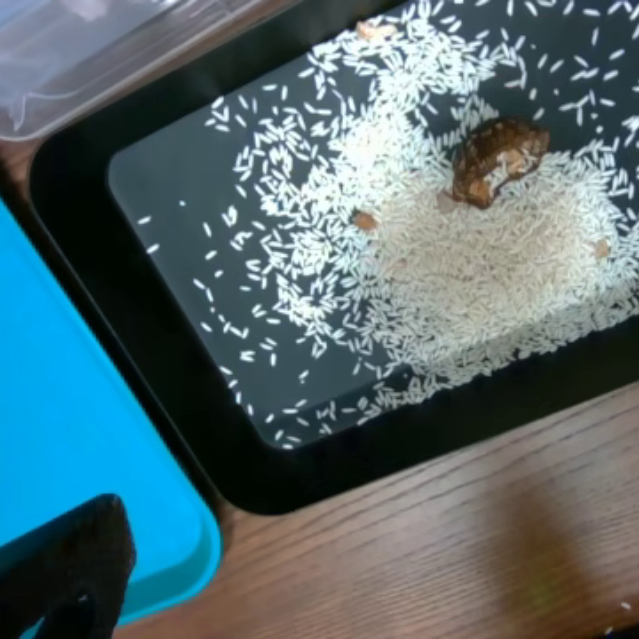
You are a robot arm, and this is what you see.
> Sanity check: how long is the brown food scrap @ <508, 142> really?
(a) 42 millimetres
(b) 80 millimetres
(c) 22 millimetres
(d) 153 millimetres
(a) 42 millimetres
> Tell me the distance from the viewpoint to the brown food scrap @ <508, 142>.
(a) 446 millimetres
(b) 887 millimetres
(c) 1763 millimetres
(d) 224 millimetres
(d) 224 millimetres
